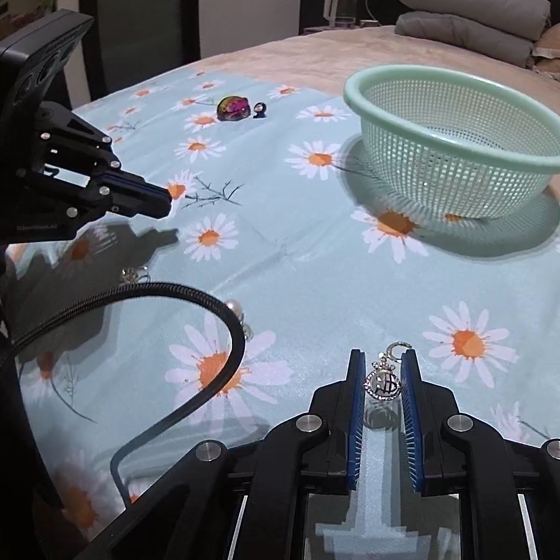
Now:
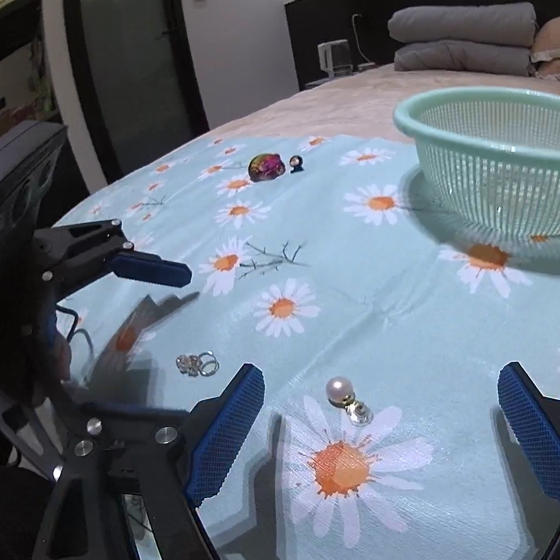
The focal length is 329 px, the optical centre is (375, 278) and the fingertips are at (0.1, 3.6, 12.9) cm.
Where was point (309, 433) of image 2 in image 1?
[203, 341]
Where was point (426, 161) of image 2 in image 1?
[365, 131]
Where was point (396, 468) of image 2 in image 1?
[260, 382]
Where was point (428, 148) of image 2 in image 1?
[365, 120]
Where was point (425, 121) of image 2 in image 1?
[371, 95]
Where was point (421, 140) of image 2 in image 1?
[360, 113]
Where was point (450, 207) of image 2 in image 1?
[380, 174]
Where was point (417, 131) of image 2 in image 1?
[357, 104]
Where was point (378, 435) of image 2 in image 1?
[253, 352]
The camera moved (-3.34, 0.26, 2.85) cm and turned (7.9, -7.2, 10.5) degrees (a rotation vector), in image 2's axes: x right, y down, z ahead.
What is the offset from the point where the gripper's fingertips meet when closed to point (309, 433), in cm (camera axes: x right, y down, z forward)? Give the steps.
Same point in image 1: (203, 341)
Lens distortion: too large to triangulate
Estimated depth ≈ 12.7 cm
Right of the camera ≈ -2.8 cm
Down from the camera ≈ 6.6 cm
Offset = (right, down, depth) - fingertips = (-2.8, 6.6, 12.7) - (0.1, 3.6, 12.9) = (-2.9, 3.0, -0.2) cm
Is that point where the fingertips would close? no
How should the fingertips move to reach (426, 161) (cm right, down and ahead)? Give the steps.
Same point in image 1: (365, 131)
Lens distortion: too large to triangulate
Estimated depth ≈ 21.7 cm
Right of the camera ≈ 3.5 cm
Down from the camera ≈ -8.2 cm
Offset = (right, down, depth) - fingertips = (3.5, -8.2, 21.7) - (0.1, 3.6, 12.9) = (3.4, -11.8, 8.8) cm
Is that point where the fingertips would close? no
